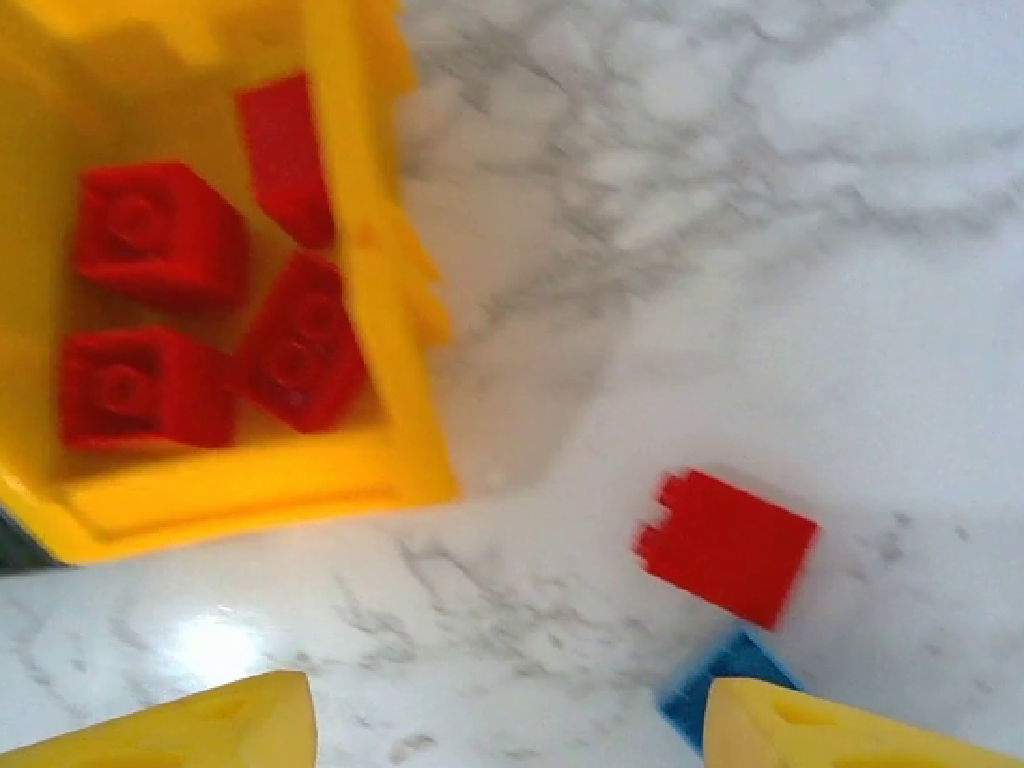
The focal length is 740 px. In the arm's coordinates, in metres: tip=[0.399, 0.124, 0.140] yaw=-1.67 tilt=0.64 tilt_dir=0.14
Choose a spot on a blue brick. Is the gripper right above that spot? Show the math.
Blue brick: at (737, 656)
Where the gripper would land: (586, 632)
Offset right in the image ≈ 0.041 m
Offset up in the image ≈ -0.005 m
Image right, in the arm's axes = (cos(yaw), sin(yaw)) = (cos(-1.67), sin(-1.67)) = (-0.099, -0.995)
Image up, in the arm's axes = (-sin(yaw), cos(yaw)) = (0.995, -0.099)
Move = offset right * image right + offset up * image up = 0.041 * (-0.099, -0.995) + (-0.005) * (0.995, -0.099) = (-0.009, -0.040) m
Goal = tip + move = (0.399, 0.124) + (-0.009, -0.040) = (0.390, 0.084) m
Length of the move = sqrt((-0.009)^2 + (-0.040)^2) = 0.041 m
Lined up (within 0.02 m)? 0.041 >= 0.02, so no
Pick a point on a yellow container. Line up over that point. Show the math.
Yellow container: at (43, 77)
Where the gripper would land: (586, 632)
Offset right in the image ≈ -0.161 m
Offset up in the image ≈ 0.167 m
Image right, in the arm's axes = (cos(yaw), sin(yaw)) = (cos(-1.67), sin(-1.67)) = (-0.099, -0.995)
Image up, in the arm's axes = (-sin(yaw), cos(yaw)) = (0.995, -0.099)
Move = offset right * image right + offset up * image up = -0.161 * (-0.099, -0.995) + 0.167 * (0.995, -0.099) = (0.182, 0.144) m
Goal = tip + move = (0.399, 0.124) + (0.182, 0.144) = (0.581, 0.268) m
Length of the move = sqrt(0.182^2 + 0.144^2) = 0.232 m
Already lined up (within 0.02 m)? 0.232 >= 0.02, so no
